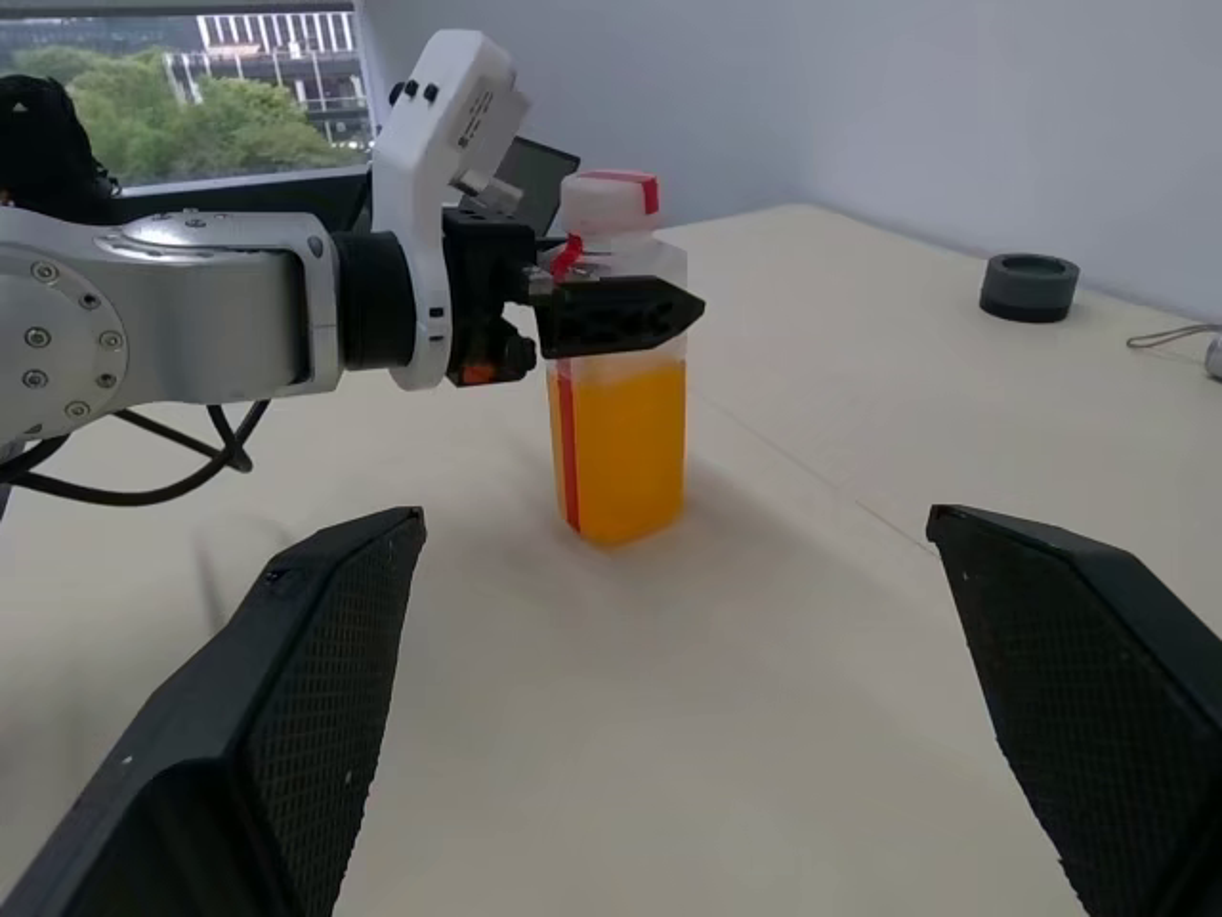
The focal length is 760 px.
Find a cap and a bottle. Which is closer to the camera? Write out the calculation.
Cap: pixel (608, 201), depth ~ 29.0 cm
Bottle: pixel (621, 402), depth ~ 33.5 cm
Depths: 29.0 < 33.5
Closer: cap
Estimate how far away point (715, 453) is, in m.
0.425
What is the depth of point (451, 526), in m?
0.367
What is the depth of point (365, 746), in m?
0.078
